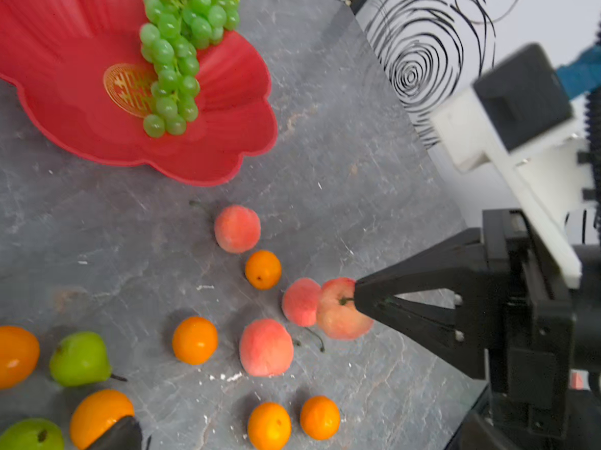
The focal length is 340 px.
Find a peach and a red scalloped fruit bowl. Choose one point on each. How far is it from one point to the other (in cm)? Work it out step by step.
Peach: at (267, 341), depth ≈ 26.7 cm
Red scalloped fruit bowl: at (46, 19), depth ≈ 29.4 cm
Difference in the image plane ≈ 31.6 cm
Depth difference = 29.4 − 26.7 = 2.7 cm
Straight-line distance = √(difference in the image plane² + depth difference²) = √(31.6² + 2.7²) = 31.7 cm
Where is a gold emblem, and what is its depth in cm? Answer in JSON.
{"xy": [127, 80], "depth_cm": 33.0}
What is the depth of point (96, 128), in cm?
29.3
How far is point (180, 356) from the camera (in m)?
0.246
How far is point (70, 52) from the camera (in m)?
0.306
